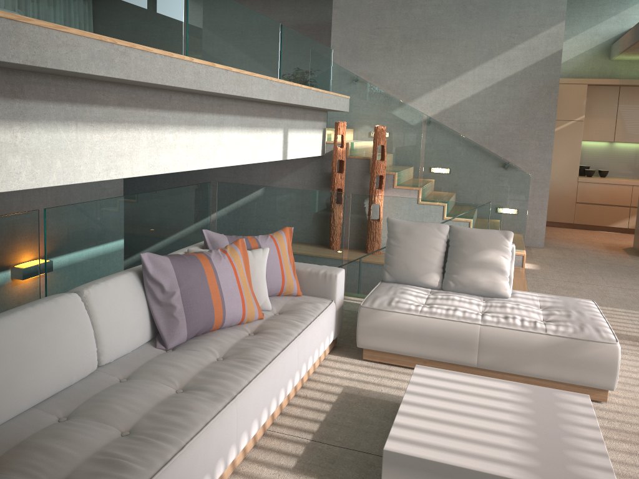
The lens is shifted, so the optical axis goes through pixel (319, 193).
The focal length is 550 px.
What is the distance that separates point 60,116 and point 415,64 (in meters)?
6.13

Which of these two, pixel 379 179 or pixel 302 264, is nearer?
pixel 302 264

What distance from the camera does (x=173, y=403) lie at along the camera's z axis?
2.27 m

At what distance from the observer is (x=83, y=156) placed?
10.1 feet

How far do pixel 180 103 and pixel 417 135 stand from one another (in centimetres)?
372

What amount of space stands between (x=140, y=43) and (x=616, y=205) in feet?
28.4

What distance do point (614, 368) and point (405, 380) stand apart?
1.22 metres

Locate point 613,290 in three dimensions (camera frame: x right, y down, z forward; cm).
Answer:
(309, 102, 580)

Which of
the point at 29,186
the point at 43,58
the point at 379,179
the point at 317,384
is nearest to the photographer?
the point at 43,58

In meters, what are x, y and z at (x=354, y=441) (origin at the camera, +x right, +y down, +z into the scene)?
(0.18, 1.26, 2.78)

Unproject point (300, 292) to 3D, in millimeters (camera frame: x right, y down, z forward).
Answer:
(-131, 684, 3785)

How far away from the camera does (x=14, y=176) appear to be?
8.66 feet

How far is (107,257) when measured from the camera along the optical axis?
4092mm

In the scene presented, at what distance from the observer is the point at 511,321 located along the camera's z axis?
11.4 ft

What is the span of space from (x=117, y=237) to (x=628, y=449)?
3.53 metres

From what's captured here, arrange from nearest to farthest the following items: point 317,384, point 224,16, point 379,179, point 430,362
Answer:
point 317,384, point 430,362, point 224,16, point 379,179

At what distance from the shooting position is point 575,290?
5708 millimetres

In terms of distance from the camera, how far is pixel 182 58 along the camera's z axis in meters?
3.39

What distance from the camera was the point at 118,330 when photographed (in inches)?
107

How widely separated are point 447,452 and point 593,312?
2.01 metres

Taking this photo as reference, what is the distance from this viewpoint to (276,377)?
9.15 ft

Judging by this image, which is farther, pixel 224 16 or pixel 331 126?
pixel 331 126

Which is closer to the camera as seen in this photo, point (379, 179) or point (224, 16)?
point (224, 16)
